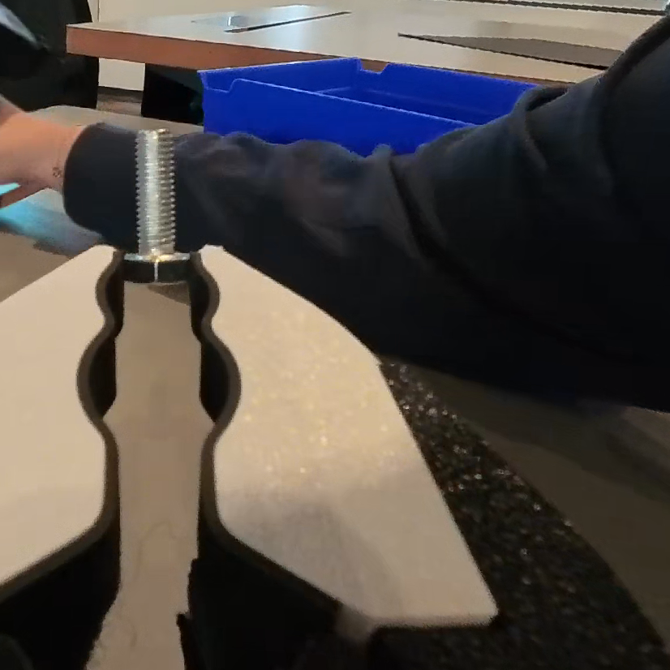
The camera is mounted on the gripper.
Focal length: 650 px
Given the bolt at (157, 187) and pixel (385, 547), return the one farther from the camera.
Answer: the bolt at (157, 187)
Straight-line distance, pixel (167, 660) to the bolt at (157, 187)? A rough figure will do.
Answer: 13 centimeters
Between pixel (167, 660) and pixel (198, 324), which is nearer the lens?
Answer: pixel (198, 324)
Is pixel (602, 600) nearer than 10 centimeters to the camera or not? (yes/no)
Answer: yes
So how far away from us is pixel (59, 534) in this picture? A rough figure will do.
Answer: 7 centimeters
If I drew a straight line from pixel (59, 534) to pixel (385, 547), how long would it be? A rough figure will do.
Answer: 3 centimeters
